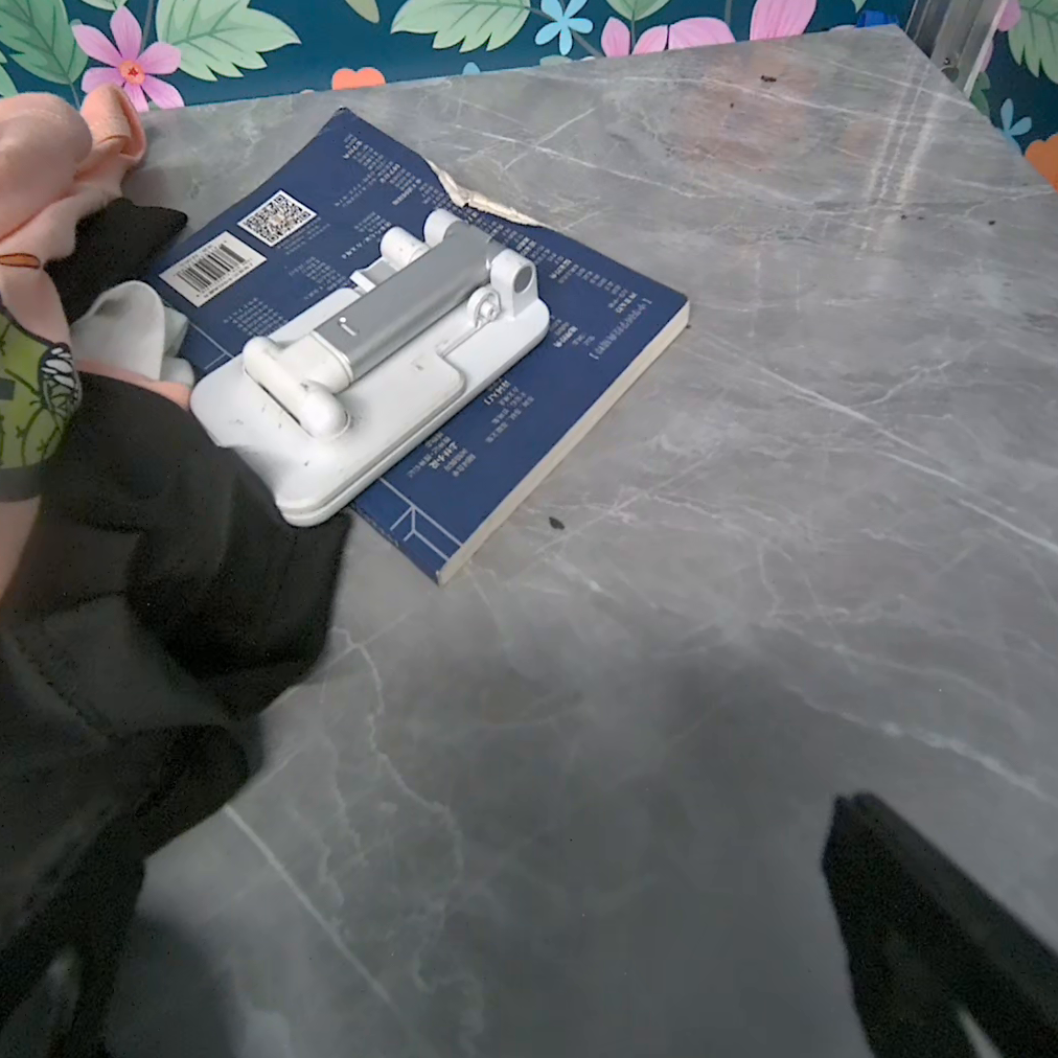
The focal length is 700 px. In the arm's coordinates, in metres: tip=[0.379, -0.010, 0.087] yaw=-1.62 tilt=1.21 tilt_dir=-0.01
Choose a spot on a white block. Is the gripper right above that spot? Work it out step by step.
White block: at (372, 388)
Spot straight below the gripper: (504, 934)
Offset right in the picture ≈ -0.033 m
Offset up in the picture ≈ 0.125 m
Picture right, in the arm's axes = (cos(yaw), sin(yaw)) = (cos(-1.62), sin(-1.62)) = (-0.049, -0.999)
Picture up, in the arm's axes = (-sin(yaw), cos(yaw)) = (0.999, -0.049)
Move = offset right * picture right + offset up * picture up = -0.033 * (-0.049, -0.999) + 0.125 * (0.999, -0.049) = (0.126, 0.027) m
New position = tip + move = (0.379, -0.010) + (0.126, 0.027) = (0.505, 0.017) m
Distance to move = sqrt(0.126^2 + 0.027^2) = 0.129 m
Lined up (within 0.02 m)? 0.129 >= 0.02, so no
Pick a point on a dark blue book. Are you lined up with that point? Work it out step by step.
Dark blue book: at (558, 388)
Spot straight below the gripper: (504, 934)
Offset right in the picture ≈ 0.023 m
Offset up in the picture ≈ 0.136 m
Picture right, in the arm's axes = (cos(yaw), sin(yaw)) = (cos(-1.62), sin(-1.62)) = (-0.049, -0.999)
Picture up, in the arm's axes = (-sin(yaw), cos(yaw)) = (0.999, -0.049)
Move = offset right * picture right + offset up * picture up = 0.023 * (-0.049, -0.999) + 0.136 * (0.999, -0.049) = (0.135, -0.030) m
New position = tip + move = (0.379, -0.010) + (0.135, -0.030) = (0.514, -0.040) m
Distance to move = sqrt(0.135^2 + (-0.030)^2) = 0.138 m
Lined up (within 0.02 m)? 0.138 >= 0.02, so no
